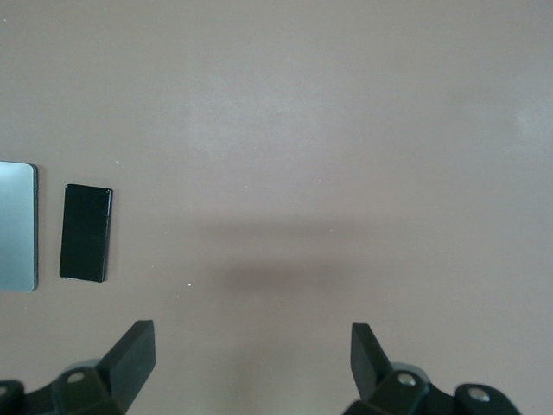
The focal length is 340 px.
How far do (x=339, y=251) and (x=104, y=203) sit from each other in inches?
15.53

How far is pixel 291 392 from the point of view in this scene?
605mm

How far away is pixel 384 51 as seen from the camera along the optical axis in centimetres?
53.2

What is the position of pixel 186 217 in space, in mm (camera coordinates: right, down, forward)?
(-153, 14, 554)

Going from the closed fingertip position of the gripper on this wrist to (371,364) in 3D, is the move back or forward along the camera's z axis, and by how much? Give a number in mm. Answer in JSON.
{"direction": "back", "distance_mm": 48}

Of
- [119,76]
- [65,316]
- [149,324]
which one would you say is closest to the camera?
[149,324]

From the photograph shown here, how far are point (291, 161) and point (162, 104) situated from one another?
226mm

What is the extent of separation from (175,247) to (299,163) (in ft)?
0.817

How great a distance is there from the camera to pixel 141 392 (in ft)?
1.946

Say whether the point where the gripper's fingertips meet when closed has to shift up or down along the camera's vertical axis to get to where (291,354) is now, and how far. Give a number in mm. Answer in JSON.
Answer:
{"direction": "down", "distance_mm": 199}

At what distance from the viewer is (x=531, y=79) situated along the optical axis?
1.795 ft

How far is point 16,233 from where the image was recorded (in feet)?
1.761

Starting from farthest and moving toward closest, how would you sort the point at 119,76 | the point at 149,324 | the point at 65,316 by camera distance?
1. the point at 65,316
2. the point at 119,76
3. the point at 149,324

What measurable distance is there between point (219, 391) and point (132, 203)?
1.203 ft

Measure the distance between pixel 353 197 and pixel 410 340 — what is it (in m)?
0.282

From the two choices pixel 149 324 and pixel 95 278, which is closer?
pixel 149 324

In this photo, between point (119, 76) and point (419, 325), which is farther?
point (419, 325)

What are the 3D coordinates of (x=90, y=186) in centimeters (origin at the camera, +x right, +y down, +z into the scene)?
(-30.5, -3.6, 53.7)

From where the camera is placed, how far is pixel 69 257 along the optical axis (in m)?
0.547

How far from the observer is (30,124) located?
525 millimetres

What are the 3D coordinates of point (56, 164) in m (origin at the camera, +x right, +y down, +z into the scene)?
(-0.358, -0.071, 0.535)

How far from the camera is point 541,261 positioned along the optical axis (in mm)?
590

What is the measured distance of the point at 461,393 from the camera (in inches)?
3.82

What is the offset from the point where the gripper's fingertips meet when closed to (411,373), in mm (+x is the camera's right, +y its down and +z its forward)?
(54, -7, -57)

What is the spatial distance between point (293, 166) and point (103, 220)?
0.323 metres

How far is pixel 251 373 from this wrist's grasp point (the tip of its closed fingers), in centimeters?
49.5
